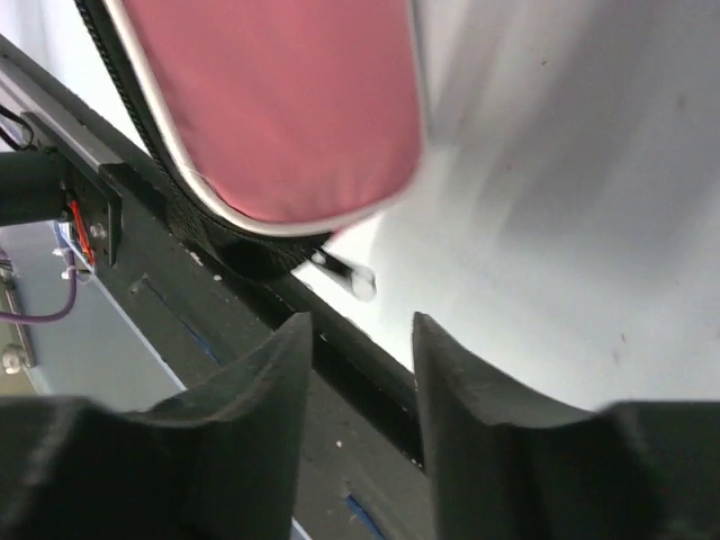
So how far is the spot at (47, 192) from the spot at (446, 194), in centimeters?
36.8 cm.

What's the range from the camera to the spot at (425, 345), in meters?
0.111 m.

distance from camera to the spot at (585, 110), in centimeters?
12.7 cm.

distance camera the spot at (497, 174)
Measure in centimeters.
14.8 cm.

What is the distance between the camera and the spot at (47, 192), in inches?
14.6 in.

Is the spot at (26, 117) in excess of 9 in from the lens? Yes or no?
Yes.

